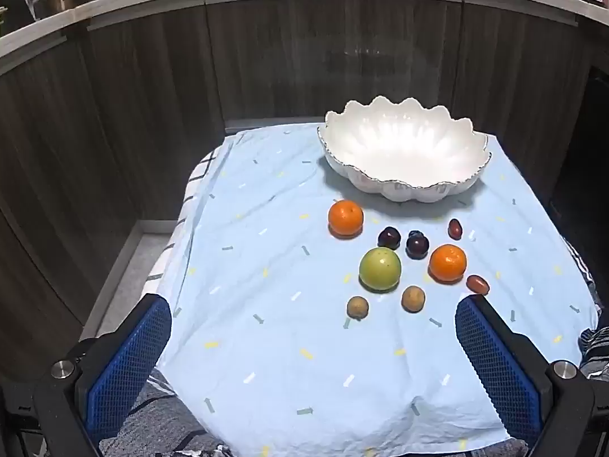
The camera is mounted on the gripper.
1. With sorted(objs, key=lambda o: -o.x), would the white scalloped bowl near <403, 152> appear after or before a detection at the image's centre column?
before
2. After exchanging the two side halves of this picture, would the right half contain the orange fruit near <447, 261>?
no
3. If the orange fruit near <447, 261> must leave the photo by the nearest side, which way does it travel, left or right?
right
